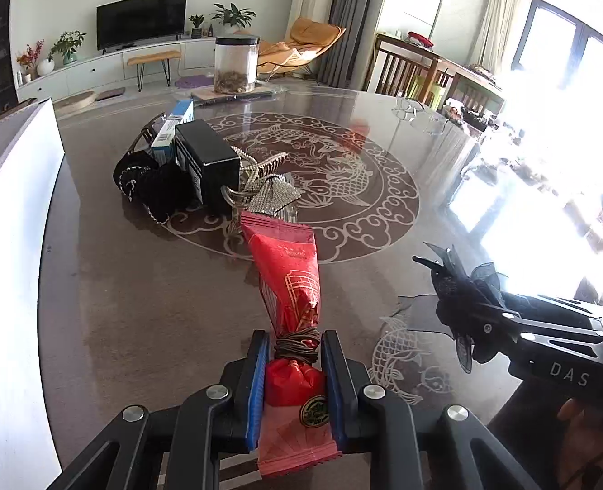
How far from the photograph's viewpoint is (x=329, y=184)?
1.054 ft

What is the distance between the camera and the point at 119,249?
0.675ft

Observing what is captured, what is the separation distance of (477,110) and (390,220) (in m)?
3.370

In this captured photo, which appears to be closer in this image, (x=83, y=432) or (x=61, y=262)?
(x=83, y=432)

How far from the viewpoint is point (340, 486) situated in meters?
0.120

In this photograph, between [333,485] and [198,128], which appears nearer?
[333,485]

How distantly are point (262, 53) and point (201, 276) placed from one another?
1958mm

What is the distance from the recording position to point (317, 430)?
83mm

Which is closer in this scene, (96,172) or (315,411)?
(315,411)

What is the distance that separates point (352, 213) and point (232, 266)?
0.466 feet

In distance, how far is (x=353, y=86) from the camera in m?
2.374

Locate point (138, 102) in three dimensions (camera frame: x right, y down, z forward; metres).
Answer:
(-0.325, -0.299, 0.441)

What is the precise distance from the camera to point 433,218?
0.323 metres

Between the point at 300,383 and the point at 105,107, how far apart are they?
0.624m

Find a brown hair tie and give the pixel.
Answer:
(297, 347)

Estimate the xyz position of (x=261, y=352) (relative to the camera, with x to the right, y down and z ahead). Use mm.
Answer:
(-15, 40, 98)

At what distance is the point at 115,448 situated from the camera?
0.045 m

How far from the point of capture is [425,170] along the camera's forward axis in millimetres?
417
